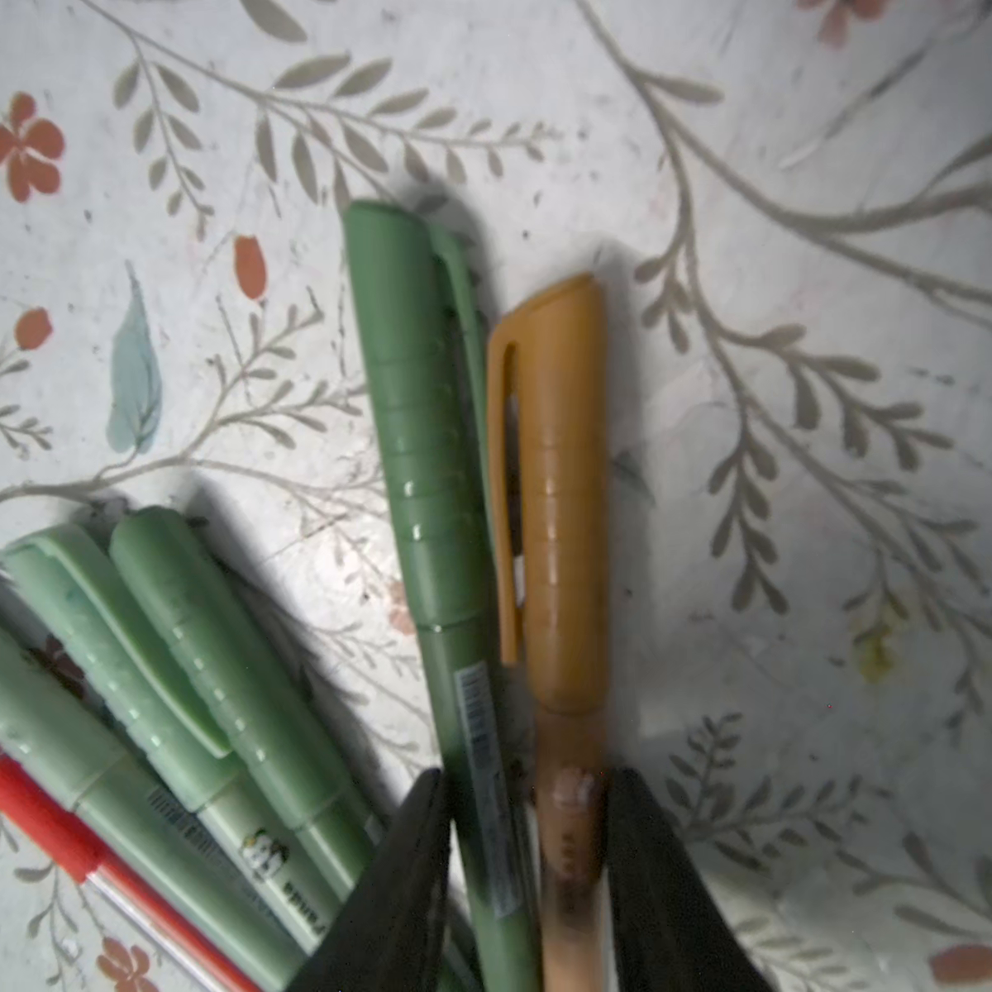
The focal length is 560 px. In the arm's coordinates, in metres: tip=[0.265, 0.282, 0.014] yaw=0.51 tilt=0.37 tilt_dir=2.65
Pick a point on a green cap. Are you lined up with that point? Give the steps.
Green cap: at (73, 590)
Going straight down, the gripper lands at: (540, 804)
Error right in the picture ≈ -0.082 m
Error up in the picture ≈ 0.033 m
Picture right, in the arm's axes = (cos(yaw), sin(yaw)) = (cos(0.51), sin(0.51)) = (0.873, 0.488)
Picture up, in the arm's axes = (-sin(yaw), cos(yaw)) = (-0.488, 0.873)
Move = error right × picture right + error up × picture up = -0.082 × (0.873, 0.488) + 0.033 × (-0.488, 0.873) = (-0.088, -0.011) m
Goal = tip + move = (0.265, 0.282) + (-0.088, -0.011) = (0.177, 0.271) m
Length of the move = √((-0.088)² + (-0.011)²) = 0.089 m
Lined up (within 0.02 m)? 0.089 ≥ 0.02, so no
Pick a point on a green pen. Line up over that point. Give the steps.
Green pen: at (409, 266)
Going straight down, the gripper lands at: (540, 804)
Error right in the picture ≈ -0.017 m
Error up in the picture ≈ 0.082 m
Picture right, in the arm's axes = (cos(yaw), sin(yaw)) = (cos(0.51), sin(0.51)) = (0.873, 0.488)
Picture up, in the arm's axes = (-sin(yaw), cos(yaw)) = (-0.488, 0.873)
Move = error right × picture right + error up × picture up = -0.017 × (0.873, 0.488) + 0.082 × (-0.488, 0.873) = (-0.055, 0.063) m
Goal = tip + move = (0.265, 0.282) + (-0.055, 0.063) = (0.210, 0.345) m
Length of the move = √((-0.055)² + 0.063²) = 0.084 m
Lined up before moving (within 0.02 m)? 0.084 ≥ 0.02, so no
